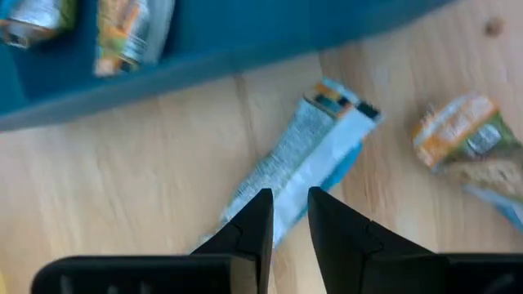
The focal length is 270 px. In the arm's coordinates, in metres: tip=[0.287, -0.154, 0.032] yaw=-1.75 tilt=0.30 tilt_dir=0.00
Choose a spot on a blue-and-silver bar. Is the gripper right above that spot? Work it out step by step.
Blue-and-silver bar: at (304, 163)
Spot straight below the gripper: (287, 187)
Offset right in the image ≈ 0.008 m
Offset up in the image ≈ 0.012 m
Image right, in the arm's axes = (cos(yaw), sin(yaw)) = (cos(-1.75), sin(-1.75)) = (-0.178, -0.984)
Image up, in the arm's axes = (-sin(yaw), cos(yaw)) = (0.984, -0.178)
Move = offset right * image right + offset up * image up = 0.008 * (-0.178, -0.984) + 0.012 * (0.984, -0.178) = (0.010, -0.010) m
Target = tip + move = (0.287, -0.154) + (0.010, -0.010) = (0.297, -0.164) m
Length of the move = sqrt(0.010^2 + (-0.010)^2) = 0.014 m
Lined up (within 0.02 m)? 0.014 < 0.02, so yes
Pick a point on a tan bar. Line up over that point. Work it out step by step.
Tan bar: at (493, 175)
Spot straight below the gripper: (287, 187)
Offset right in the image ≈ 0.088 m
Offset up in the image ≈ 0.008 m
Image right, in the arm's axes = (cos(yaw), sin(yaw)) = (cos(-1.75), sin(-1.75)) = (-0.178, -0.984)
Image up, in the arm's axes = (-sin(yaw), cos(yaw)) = (0.984, -0.178)
Move = offset right * image right + offset up * image up = 0.088 * (-0.178, -0.984) + 0.008 * (0.984, -0.178) = (-0.008, -0.088) m
Target = tip + move = (0.287, -0.154) + (-0.008, -0.088) = (0.279, -0.242) m
Length of the move = sqrt((-0.008)^2 + (-0.088)^2) = 0.088 m
Lined up already (within 0.02 m)? 0.088 >= 0.02, so no
